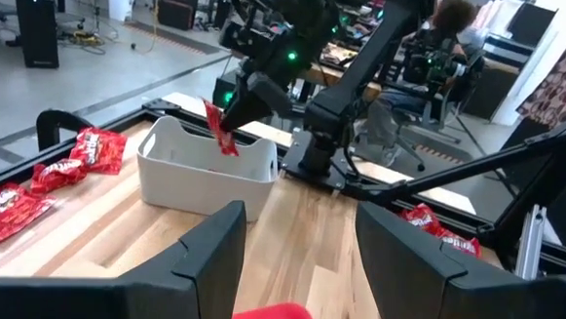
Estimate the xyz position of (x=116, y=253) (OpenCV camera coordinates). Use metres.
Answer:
(-0.196, 0.110, 0.364)

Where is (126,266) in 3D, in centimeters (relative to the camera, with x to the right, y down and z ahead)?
(-17.9, 12.2, 35.2)

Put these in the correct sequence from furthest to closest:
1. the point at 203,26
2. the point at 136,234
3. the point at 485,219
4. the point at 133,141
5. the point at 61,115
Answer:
the point at 203,26, the point at 485,219, the point at 133,141, the point at 61,115, the point at 136,234

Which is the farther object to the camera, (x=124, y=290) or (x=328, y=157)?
(x=328, y=157)

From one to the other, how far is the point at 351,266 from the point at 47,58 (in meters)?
3.28

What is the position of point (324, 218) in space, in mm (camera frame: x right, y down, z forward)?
(70, 98, 532)

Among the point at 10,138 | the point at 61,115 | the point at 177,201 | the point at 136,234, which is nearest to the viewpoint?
the point at 136,234

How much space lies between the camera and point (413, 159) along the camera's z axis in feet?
9.85

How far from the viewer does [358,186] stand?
0.60 meters

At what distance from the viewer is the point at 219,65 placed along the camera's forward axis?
13.410ft

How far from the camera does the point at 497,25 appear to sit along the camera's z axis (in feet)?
11.73

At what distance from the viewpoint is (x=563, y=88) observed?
2913 mm

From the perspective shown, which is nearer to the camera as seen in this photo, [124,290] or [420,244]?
[124,290]

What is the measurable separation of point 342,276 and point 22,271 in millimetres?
371

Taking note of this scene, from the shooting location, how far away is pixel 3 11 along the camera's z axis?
9.726 ft

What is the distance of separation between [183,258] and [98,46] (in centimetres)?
422.2

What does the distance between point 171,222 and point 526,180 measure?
1.897 feet

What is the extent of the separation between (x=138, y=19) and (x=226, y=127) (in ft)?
17.85

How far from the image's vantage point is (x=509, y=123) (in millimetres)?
3903

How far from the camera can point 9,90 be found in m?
2.24

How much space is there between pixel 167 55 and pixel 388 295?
14.102 ft

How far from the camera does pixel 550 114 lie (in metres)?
2.92
